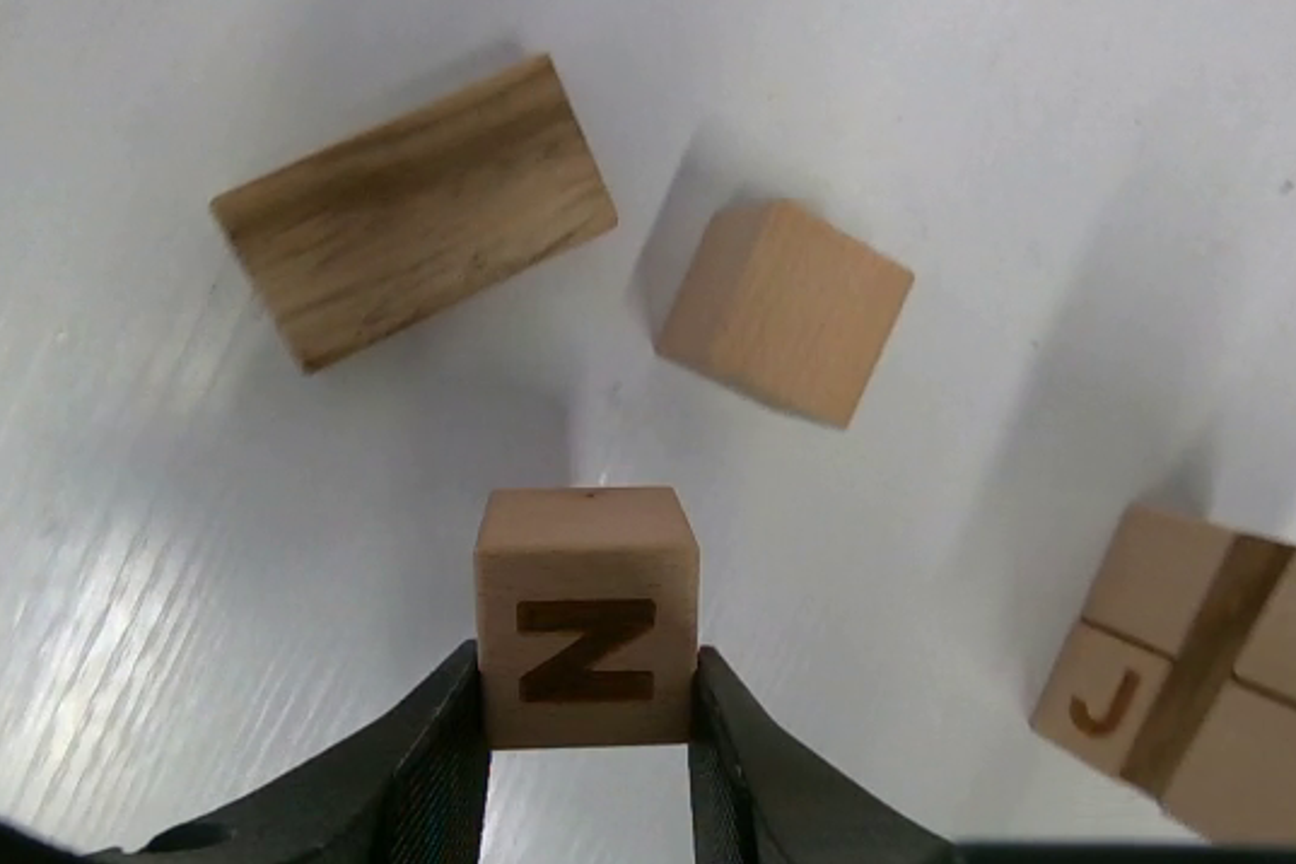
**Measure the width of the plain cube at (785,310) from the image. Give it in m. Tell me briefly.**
In reality, the plain cube at (785,310) is 0.038 m wide.

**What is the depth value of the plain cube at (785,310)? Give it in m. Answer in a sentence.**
The camera is separated from the plain cube at (785,310) by 0.158 m.

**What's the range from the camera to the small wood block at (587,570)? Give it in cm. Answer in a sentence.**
The estimated depth of the small wood block at (587,570) from the camera is 12.3 cm.

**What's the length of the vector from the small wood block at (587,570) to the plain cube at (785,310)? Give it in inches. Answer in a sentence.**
The real-world distance between the small wood block at (587,570) and the plain cube at (785,310) is approximately 2.5 in.

